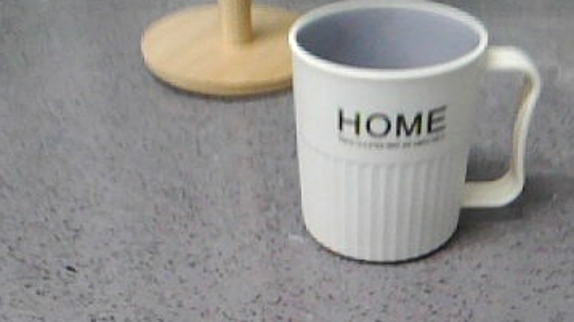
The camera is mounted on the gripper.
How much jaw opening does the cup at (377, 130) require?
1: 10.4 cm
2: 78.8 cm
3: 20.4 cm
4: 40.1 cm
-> 1: 10.4 cm
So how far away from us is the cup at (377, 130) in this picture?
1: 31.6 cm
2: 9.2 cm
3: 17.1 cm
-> 1: 31.6 cm
